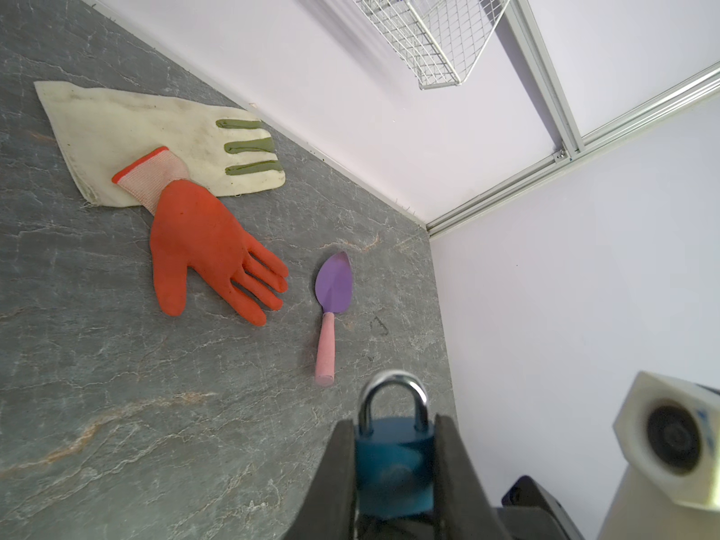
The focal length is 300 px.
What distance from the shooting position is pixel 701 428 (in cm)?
8.1

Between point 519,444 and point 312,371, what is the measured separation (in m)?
0.470

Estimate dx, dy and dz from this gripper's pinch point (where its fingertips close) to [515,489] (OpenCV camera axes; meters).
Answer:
(0.069, 0.052, 0.051)

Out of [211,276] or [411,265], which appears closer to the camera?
[211,276]

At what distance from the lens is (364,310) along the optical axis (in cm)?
54.6

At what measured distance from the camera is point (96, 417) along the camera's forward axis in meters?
0.277

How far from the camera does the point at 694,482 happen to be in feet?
0.268

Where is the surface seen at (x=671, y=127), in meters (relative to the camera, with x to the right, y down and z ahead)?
(0.609, -0.261, 0.533)

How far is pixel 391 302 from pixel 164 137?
0.428 meters

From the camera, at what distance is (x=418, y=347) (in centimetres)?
62.7

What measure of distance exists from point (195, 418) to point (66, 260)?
0.178 metres

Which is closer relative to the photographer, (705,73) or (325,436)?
(325,436)

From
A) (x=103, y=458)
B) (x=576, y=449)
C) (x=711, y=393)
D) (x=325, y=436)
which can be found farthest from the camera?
(x=576, y=449)

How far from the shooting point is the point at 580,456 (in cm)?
52.4

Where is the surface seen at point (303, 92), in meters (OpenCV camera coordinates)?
(-0.094, -0.284, 0.525)

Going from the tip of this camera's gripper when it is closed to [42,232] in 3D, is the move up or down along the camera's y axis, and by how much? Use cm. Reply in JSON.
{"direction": "up", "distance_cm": 8.1}

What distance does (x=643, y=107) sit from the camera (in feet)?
1.804

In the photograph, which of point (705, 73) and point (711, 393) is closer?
point (711, 393)

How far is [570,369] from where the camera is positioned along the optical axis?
1.851ft

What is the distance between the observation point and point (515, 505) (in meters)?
0.140

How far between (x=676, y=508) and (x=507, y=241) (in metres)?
0.695

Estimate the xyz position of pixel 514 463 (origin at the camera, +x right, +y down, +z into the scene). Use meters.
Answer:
(0.316, 0.368, 0.594)

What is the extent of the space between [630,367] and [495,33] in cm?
58.0

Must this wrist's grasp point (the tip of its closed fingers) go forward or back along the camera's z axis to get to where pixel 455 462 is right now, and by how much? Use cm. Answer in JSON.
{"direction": "back", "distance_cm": 2.4}

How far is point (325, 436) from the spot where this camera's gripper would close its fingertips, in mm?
360

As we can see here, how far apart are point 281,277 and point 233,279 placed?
0.063 m

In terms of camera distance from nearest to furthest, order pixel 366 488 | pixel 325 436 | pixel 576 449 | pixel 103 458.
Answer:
1. pixel 366 488
2. pixel 103 458
3. pixel 325 436
4. pixel 576 449
